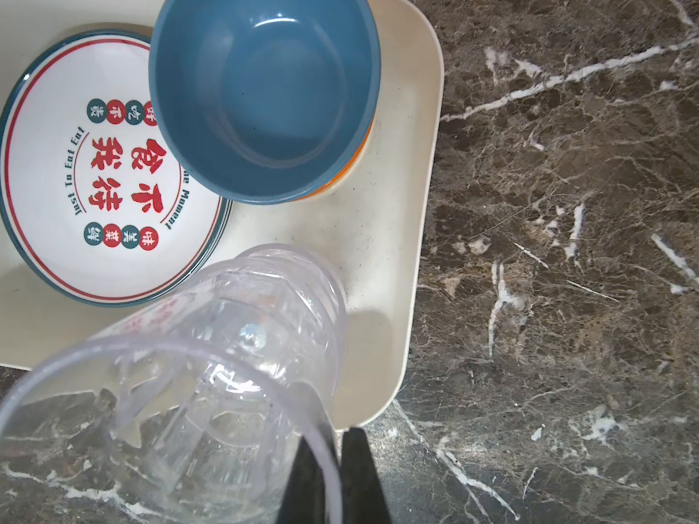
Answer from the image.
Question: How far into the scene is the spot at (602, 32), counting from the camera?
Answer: 264 millimetres

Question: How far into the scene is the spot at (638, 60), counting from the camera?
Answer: 264 millimetres

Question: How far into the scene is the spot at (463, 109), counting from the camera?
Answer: 277 millimetres

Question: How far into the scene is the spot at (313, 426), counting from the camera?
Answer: 94 millimetres

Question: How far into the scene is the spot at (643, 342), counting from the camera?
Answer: 282 millimetres

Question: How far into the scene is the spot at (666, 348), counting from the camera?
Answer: 281 millimetres

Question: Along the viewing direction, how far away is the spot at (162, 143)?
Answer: 278 millimetres

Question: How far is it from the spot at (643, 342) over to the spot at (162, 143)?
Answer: 401 millimetres

